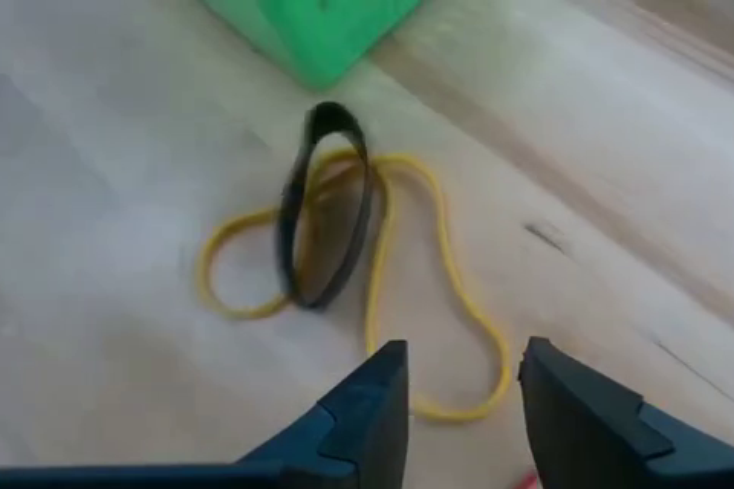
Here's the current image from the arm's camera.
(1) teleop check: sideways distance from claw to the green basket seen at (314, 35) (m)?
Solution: Left by 0.041 m.
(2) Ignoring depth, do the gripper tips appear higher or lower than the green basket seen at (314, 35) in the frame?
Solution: Lower.
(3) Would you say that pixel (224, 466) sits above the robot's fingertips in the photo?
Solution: No.
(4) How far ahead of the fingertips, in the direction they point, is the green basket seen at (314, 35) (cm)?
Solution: About 5.4 cm.
